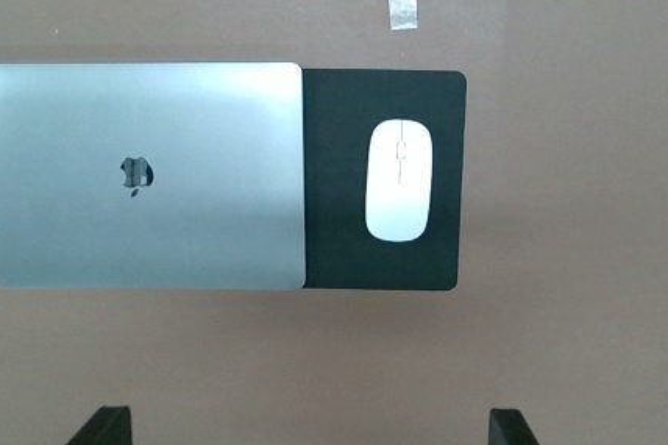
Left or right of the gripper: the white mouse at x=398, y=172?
Relative to the gripper, the white mouse at x=398, y=172 is on the right.
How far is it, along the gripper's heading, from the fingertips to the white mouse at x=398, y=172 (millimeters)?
The white mouse at x=398, y=172 lies ahead of the gripper tips, along the gripper axis, by 403 millimeters.
